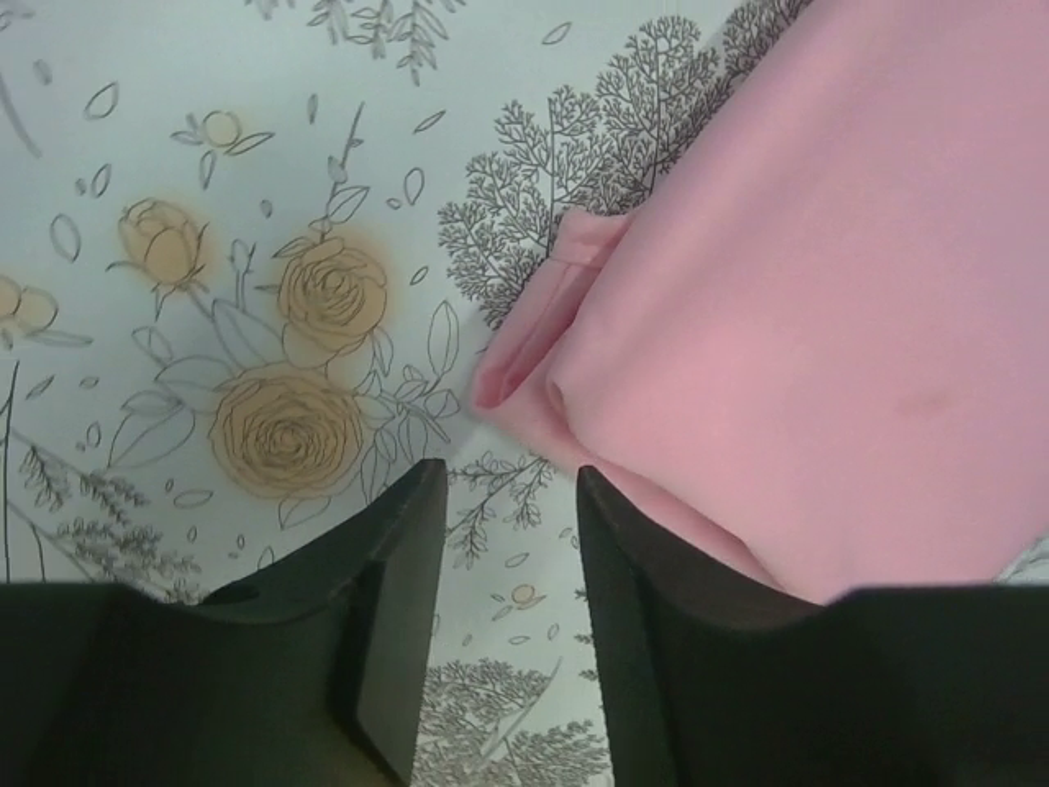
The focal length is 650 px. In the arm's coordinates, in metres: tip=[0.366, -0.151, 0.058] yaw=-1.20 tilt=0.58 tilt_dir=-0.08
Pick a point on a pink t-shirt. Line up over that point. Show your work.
Pink t-shirt: pixel (795, 353)
Where the gripper would land: (471, 417)
Offset right in the picture ~ 0.083 m
Offset up in the picture ~ 0.020 m
Picture right, in the arm's axes = (cos(yaw), sin(yaw)) = (cos(-1.20), sin(-1.20)) = (0.362, -0.932)
Picture up, in the arm's axes = (-sin(yaw), cos(yaw)) = (0.932, 0.362)
Move = offset right * picture right + offset up * picture up = 0.083 * (0.362, -0.932) + 0.020 * (0.932, 0.362) = (0.049, -0.070) m
New position = tip + move = (0.366, -0.151) + (0.049, -0.070) = (0.415, -0.221) m
Length of the move = sqrt(0.049**2 + (-0.070)**2) = 0.085 m
Already lined up (within 0.02 m)? 0.085 >= 0.02, so no
